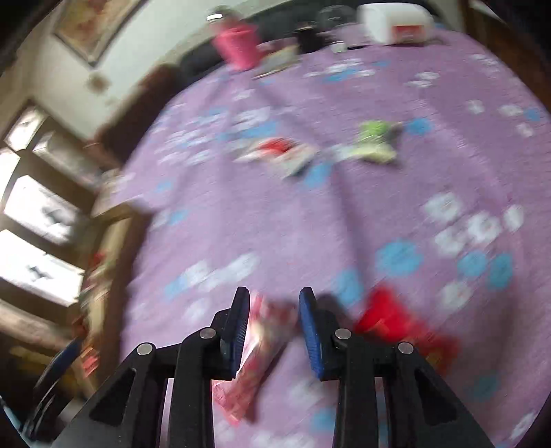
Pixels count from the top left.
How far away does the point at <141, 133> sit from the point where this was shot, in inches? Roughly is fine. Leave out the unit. 46
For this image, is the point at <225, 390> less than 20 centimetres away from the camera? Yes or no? yes
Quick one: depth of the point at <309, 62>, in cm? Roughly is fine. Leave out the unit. 27
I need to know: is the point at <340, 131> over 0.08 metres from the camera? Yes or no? yes
